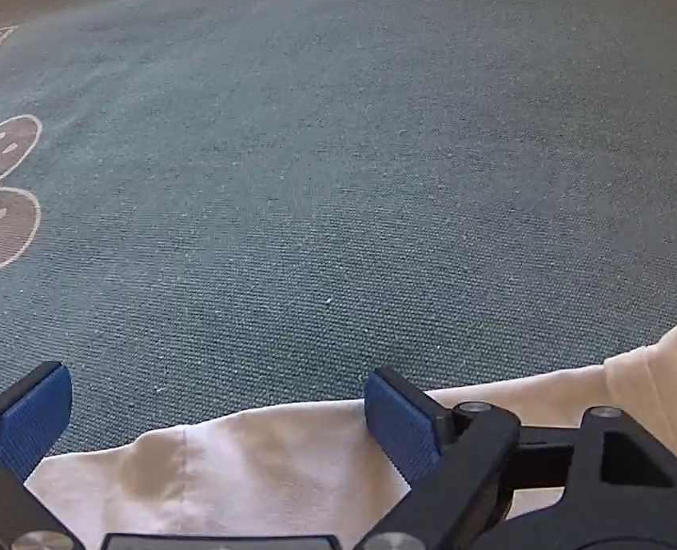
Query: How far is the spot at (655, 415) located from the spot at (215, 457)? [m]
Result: 0.116 m
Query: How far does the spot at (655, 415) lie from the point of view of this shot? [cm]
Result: 13.2 cm
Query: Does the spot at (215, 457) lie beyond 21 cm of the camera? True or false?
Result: false
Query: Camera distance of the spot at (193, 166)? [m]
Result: 0.248 m
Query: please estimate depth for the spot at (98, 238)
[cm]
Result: 23.0 cm
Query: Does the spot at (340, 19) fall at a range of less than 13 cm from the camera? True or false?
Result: false
